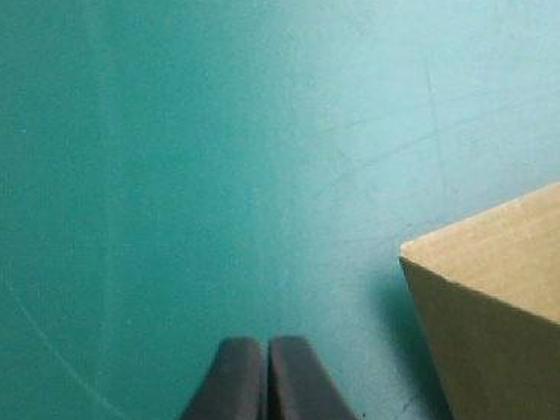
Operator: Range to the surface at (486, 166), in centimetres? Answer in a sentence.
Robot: The surface at (486, 166) sits about 34.2 cm away.
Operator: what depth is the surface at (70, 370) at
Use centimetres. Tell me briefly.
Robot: Close to 33.7 cm.
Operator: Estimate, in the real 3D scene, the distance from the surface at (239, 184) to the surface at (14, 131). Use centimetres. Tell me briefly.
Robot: About 11.2 cm, straight-line.
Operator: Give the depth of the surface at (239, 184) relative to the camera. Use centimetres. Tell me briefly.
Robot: 34.6 cm.
